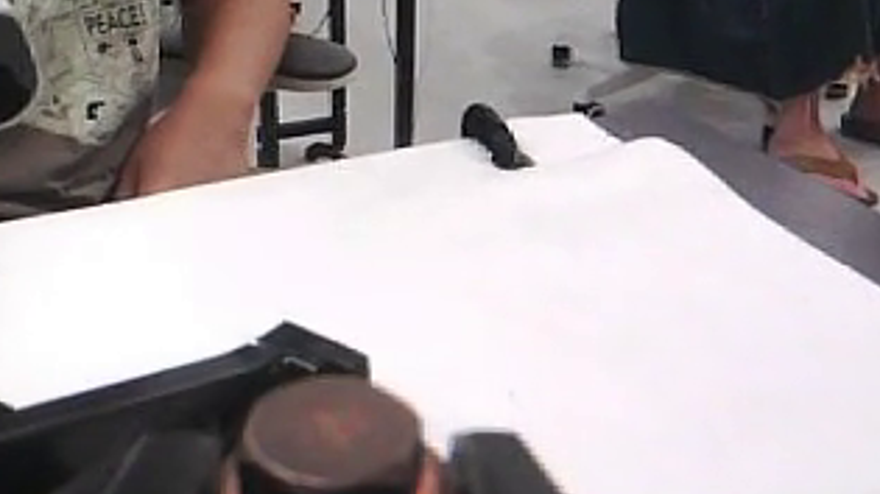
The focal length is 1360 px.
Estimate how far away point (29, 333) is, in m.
0.643
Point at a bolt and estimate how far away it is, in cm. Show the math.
Position in the image: (331, 456)
Edges: (237, 474), (426, 451)
Size in pixels = √((426 - 237)² + (474 - 451)²) = 190 px
Physical size ≈ 1.5 cm
Depth = focal length · physical size / size in pixels = 1360 · 1.5 / 190 = 10.7 cm
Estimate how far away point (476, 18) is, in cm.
336.7
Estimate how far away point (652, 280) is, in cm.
68.9
